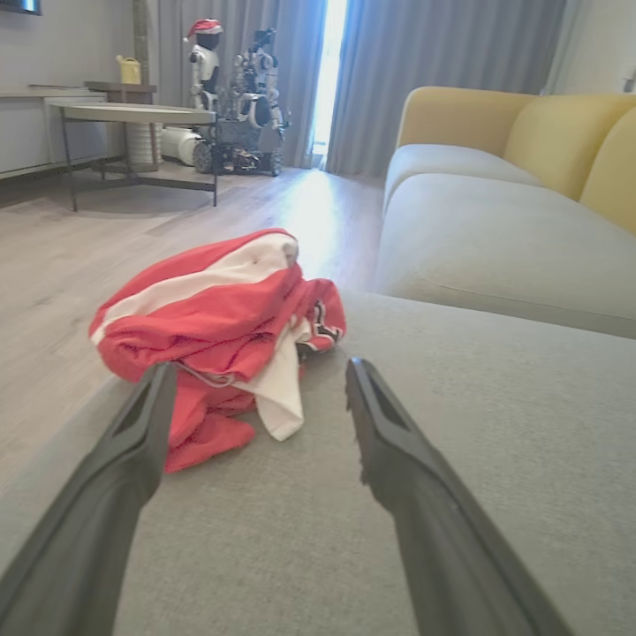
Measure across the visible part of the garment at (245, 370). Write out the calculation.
Real size ≈ 15.6 cm
Edge pixels: (179, 255), (285, 438)
Apparent size = √((285 - 179)² + (438 - 255)²) = 211 px
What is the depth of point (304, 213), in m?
2.384
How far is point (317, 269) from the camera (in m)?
1.642
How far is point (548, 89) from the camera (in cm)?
288.2
